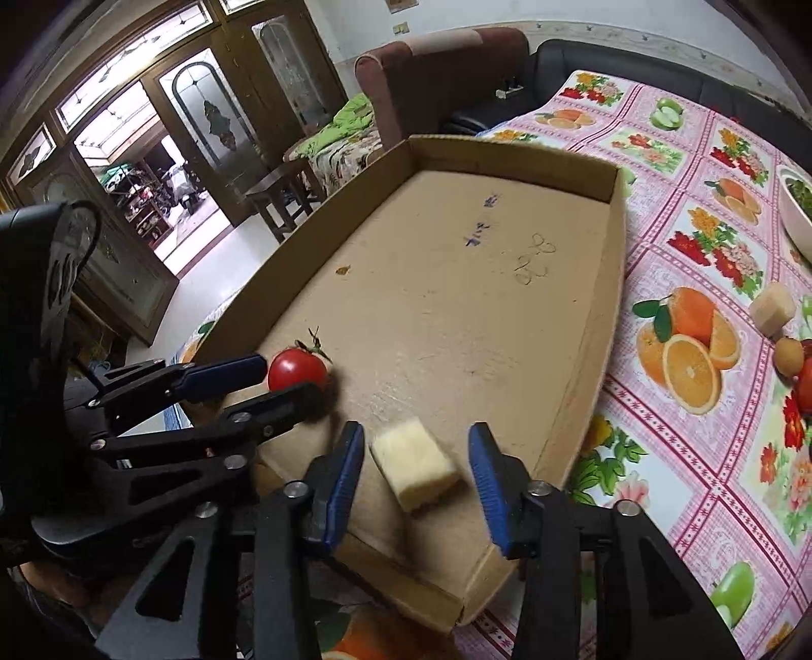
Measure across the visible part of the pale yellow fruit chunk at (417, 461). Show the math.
True span ≈ 2.5 cm
Edges: (385, 480), (441, 447)
Apparent span = √((441 - 385)² + (480 - 447)²) = 65 px
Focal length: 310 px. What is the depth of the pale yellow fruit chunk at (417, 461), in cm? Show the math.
Depth = focal length · true span / apparent span = 310 · 2.5 / 65 = 11.9 cm
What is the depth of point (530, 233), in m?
0.197
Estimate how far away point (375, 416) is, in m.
0.154
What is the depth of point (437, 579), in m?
0.106
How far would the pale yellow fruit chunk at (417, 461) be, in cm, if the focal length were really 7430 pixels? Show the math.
Depth = focal length · true span / apparent span = 7430 · 2.5 / 65 = 285.8 cm
